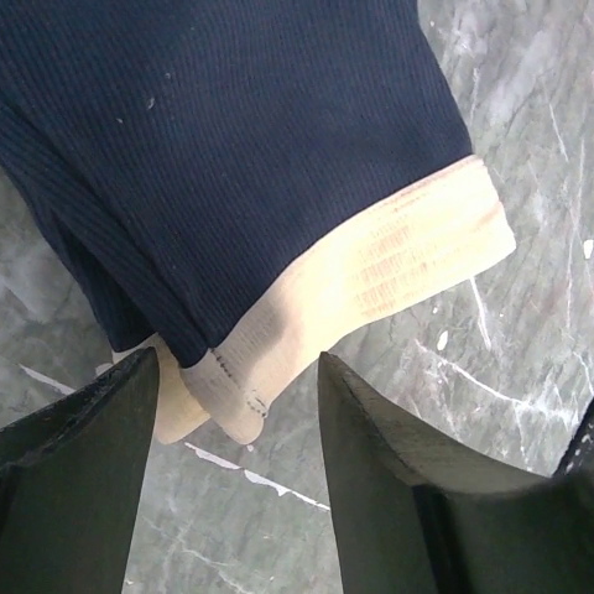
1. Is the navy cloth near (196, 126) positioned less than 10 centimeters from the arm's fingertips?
yep
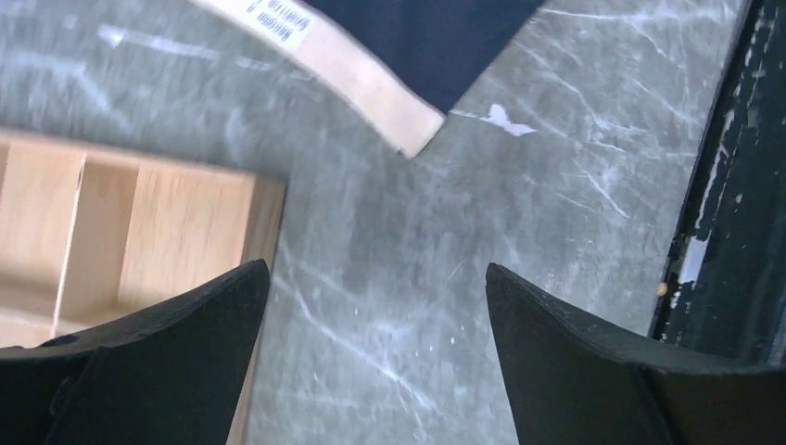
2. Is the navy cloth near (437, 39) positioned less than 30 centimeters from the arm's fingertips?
yep
